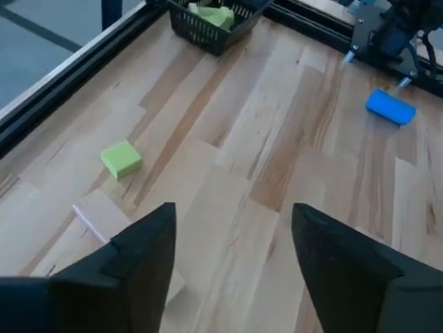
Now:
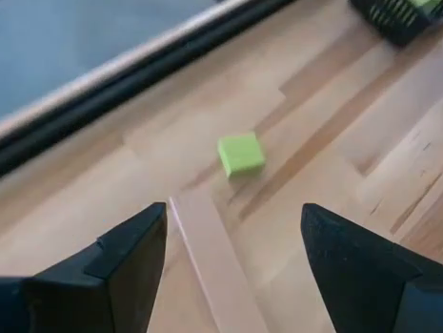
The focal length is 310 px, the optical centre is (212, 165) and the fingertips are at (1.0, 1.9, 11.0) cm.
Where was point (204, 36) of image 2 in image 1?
[67, 80]
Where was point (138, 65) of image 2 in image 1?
[17, 114]
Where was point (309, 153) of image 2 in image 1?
[174, 144]
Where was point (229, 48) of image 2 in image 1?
[90, 84]
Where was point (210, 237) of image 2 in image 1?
[114, 224]
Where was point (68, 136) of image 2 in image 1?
out of view
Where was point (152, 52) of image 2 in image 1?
[27, 101]
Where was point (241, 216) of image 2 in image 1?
[136, 203]
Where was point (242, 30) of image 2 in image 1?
[98, 69]
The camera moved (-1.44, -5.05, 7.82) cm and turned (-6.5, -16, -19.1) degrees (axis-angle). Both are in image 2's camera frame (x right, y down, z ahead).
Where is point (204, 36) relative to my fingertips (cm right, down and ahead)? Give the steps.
Same point in image 1: (67, 80)
Lens distortion: small
Corrected for the turn = (67, 80) rotated by (6.5, 16, 19.1) degrees = (196, 21)
Shift in y = 21 - 36 = -15 px
Pixels from centre = 21 - 165 = -144 px
Depth = (focal length · move down - pixels from centre · move ahead) / shift = (310 · (-5.05) - (-144) · 7.82) / (-15) = (-1565.5 - (-1126.08)) / (-15) = -439.42 / (-15) = 29.3 cm
Right of the camera = (x - centre x) · depth / focal length = (204 - 212) · 29.3 / 310 = -0.8 cm
Down from the camera = (y - centre y) · depth / focal length = (36 - 165) · 29.3 / 310 = -12.2 cm
Offset = (right, down, depth) - fingertips = (-0.8, -12.2, 29.3) - (1.0, 1.9, 11.0) = (-1.8, -14.1, 18.3) cm
If I closed now, would that point be between the fingertips? no
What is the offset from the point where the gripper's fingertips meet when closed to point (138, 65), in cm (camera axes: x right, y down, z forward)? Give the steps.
Same point in image 1: (17, 114)
Lens distortion: small
Corrected for the turn = (17, 114) rotated by (6.5, 16, 19.1) degrees = (146, 42)
Shift in y = 42 - 65 = -23 px
Pixels from centre = 42 - 165 = -123 px
Depth = (focal length · move down - pixels from centre · move ahead) / shift = (310 · (-5.05) - (-123) · 7.82) / (-23) = (-1565.5 - (-961.86)) / (-23) = -603.64 / (-23) = 26.2 cm
Right of the camera = (x - centre x) · depth / focal length = (138 - 212) · 26.2 / 310 = -6.3 cm
Down from the camera = (y - centre y) · depth / focal length = (65 - 165) · 26.2 / 310 = -8.5 cm
Offset = (right, down, depth) - fingertips = (-6.3, -8.5, 26.2) - (1.0, 1.9, 11.0) = (-7.3, -10.4, 15.2) cm
If I closed now, would that point be between the fingertips? no
